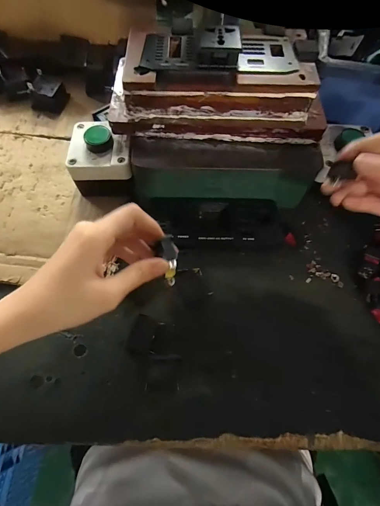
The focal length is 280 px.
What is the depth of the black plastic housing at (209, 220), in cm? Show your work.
Endpoints: (142, 204), (295, 244)
Physical span ~ 17.5 cm
Span in the image = sqrt((295 - 142)**2 + (244 - 204)**2) = 158 px
Depth = focal length * physical span / span in the image = 280 * 17.5 / 158 = 31.0 cm
